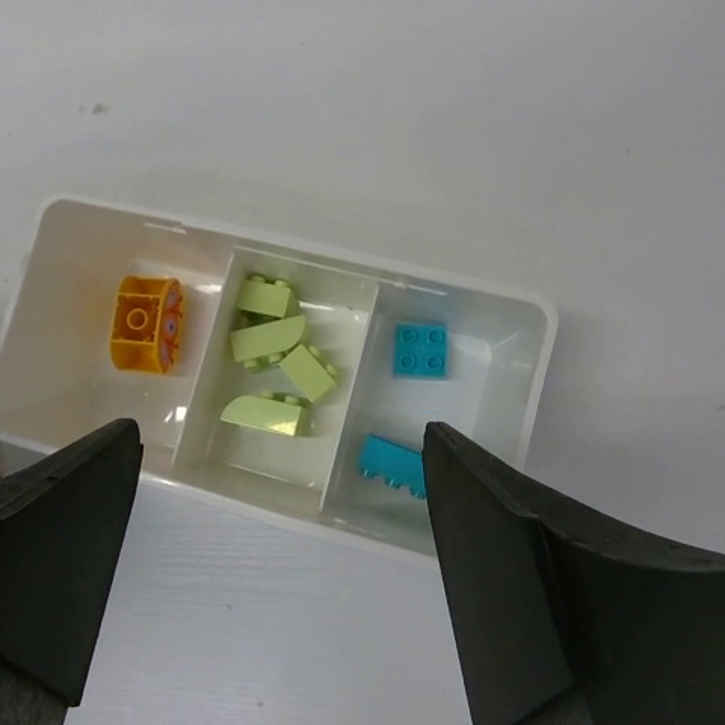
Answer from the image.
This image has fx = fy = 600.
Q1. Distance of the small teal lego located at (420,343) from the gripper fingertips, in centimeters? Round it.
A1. approx 23 centimeters

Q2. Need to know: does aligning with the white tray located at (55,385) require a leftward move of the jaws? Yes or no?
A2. yes

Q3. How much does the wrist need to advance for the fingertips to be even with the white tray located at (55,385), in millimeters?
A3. 141 millimeters ahead.

